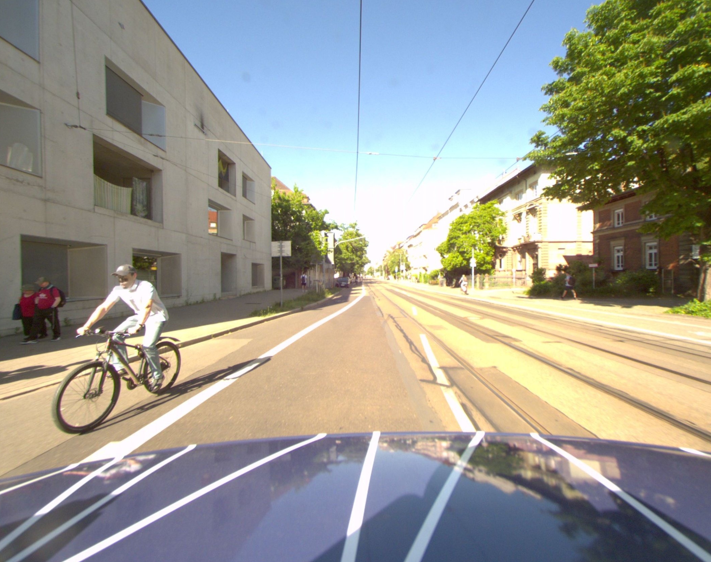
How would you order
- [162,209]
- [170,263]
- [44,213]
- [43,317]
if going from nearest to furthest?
1. [43,317]
2. [44,213]
3. [162,209]
4. [170,263]

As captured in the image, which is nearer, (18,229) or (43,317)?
(43,317)

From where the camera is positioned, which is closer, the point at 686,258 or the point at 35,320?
the point at 35,320

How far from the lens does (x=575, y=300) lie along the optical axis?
58.8 feet

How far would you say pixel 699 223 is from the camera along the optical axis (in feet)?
32.9

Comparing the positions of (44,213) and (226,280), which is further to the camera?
(226,280)

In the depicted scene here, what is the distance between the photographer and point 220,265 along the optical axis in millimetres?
20308

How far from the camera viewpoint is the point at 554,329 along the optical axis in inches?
342

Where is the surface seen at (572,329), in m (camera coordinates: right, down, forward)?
(6.41, 1.45, 8.66)

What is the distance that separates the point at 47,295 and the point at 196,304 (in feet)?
31.4

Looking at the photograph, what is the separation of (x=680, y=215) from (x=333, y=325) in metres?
13.3

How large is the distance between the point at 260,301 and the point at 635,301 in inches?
867

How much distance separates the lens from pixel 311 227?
3660 cm

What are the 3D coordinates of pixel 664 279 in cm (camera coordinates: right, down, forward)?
(1838, -7, 1695)

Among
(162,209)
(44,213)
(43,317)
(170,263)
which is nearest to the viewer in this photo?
(43,317)

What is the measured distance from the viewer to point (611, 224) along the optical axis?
22.5 m

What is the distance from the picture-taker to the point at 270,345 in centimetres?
837

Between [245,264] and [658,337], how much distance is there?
23.7 meters

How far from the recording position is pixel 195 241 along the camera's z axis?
17421mm

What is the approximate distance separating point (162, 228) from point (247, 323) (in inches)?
276

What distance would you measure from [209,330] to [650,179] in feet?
57.2

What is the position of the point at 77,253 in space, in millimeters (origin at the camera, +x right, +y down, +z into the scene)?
(-9246, -928, 10968)

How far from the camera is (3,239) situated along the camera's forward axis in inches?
338
